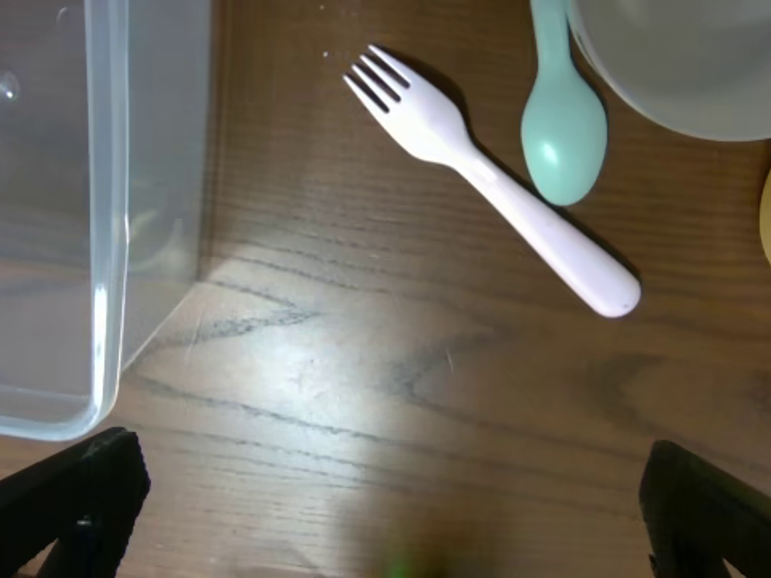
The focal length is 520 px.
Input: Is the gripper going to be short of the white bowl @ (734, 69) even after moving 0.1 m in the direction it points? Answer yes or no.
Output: yes
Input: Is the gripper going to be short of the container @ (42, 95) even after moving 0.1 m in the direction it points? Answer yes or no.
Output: yes
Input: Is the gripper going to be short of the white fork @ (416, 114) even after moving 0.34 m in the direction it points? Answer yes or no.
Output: no
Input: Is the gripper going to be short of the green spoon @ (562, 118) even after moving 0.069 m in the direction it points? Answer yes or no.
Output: yes
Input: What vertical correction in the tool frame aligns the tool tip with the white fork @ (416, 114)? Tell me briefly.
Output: Go 0.048 m up.
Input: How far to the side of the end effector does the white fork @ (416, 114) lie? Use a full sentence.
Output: The side offset from the fingertips to the white fork @ (416, 114) works out to 0.011 m to the right.
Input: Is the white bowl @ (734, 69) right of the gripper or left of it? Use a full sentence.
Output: For alignment with the white bowl @ (734, 69), the direction of travel is right.
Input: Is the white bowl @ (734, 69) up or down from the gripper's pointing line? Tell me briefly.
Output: Shift up.
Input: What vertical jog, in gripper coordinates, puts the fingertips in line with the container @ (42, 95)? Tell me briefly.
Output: You'd move 0.054 m up.
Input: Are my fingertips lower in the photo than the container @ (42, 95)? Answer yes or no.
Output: Yes.
